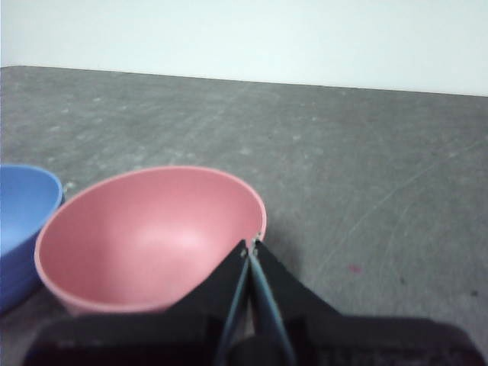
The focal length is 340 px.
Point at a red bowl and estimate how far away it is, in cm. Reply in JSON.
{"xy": [145, 236], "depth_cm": 28.8}
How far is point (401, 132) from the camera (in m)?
0.526
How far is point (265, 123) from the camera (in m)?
0.568
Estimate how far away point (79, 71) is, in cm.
85.6
